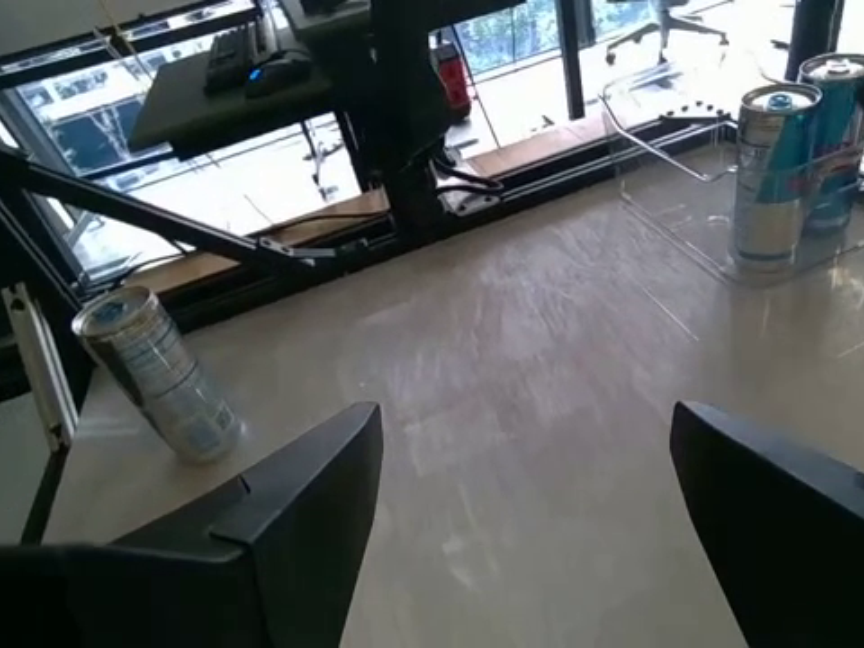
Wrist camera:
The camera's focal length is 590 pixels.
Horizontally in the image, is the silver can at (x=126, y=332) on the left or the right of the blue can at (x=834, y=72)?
left
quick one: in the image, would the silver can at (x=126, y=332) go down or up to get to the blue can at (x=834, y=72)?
up
